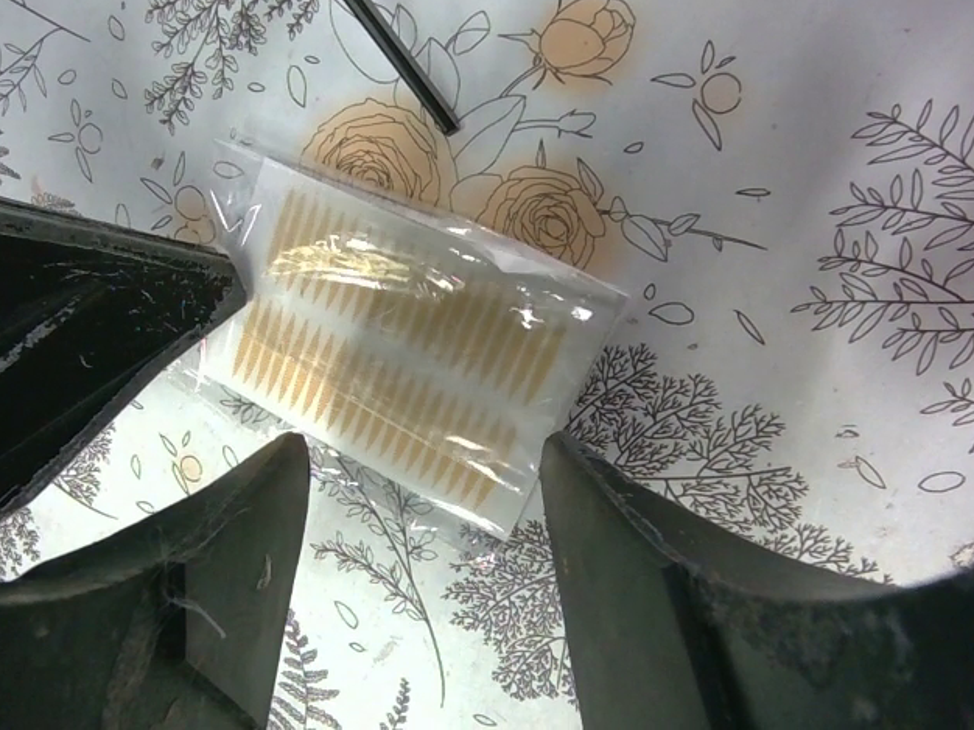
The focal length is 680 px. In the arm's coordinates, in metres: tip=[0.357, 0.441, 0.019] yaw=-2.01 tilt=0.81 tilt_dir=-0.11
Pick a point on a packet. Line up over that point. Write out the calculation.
Packet: pixel (400, 341)
Where the gripper would land: (439, 436)
Gap right in the image: about -0.009 m
Gap up in the image: about 0.022 m
Image right, in the arm's axes = (cos(yaw), sin(yaw)) = (cos(-2.01), sin(-2.01)) = (-0.425, -0.905)
Image up, in the arm's axes = (-sin(yaw), cos(yaw)) = (0.905, -0.425)
Move = gap right * image right + gap up * image up = -0.009 * (-0.425, -0.905) + 0.022 * (0.905, -0.425) = (0.024, -0.001) m
Goal = tip + move = (0.357, 0.441) + (0.024, -0.001) = (0.381, 0.440) m
Length of the move = sqrt(0.024^2 + (-0.001)^2) = 0.024 m
Lined up already (within 0.02 m)? 0.024 >= 0.02, so no
